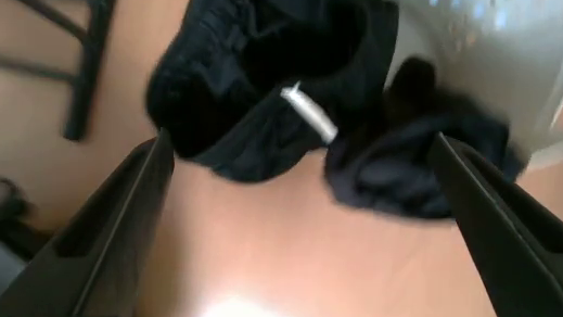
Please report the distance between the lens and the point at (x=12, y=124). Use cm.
71.1 cm.

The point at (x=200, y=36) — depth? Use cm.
33.4 cm.

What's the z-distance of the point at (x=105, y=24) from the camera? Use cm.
70.6 cm.

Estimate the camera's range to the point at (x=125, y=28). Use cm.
71.7 cm.

